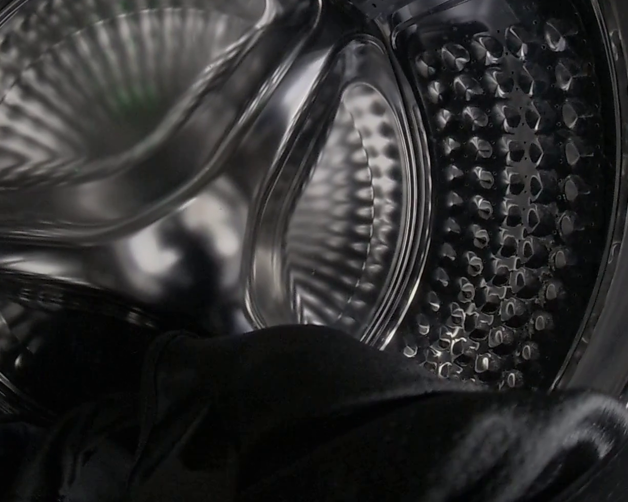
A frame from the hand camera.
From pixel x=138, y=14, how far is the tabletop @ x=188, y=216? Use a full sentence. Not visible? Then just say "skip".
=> skip
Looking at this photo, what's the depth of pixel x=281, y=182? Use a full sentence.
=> The distance between the camera and pixel x=281, y=182 comes out to 7.0 inches.
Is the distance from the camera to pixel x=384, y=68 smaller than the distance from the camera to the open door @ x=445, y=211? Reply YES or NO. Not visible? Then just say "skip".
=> skip
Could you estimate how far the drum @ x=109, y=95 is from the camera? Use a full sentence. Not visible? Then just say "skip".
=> The z-distance from the camera to the drum @ x=109, y=95 is 4.8 inches.
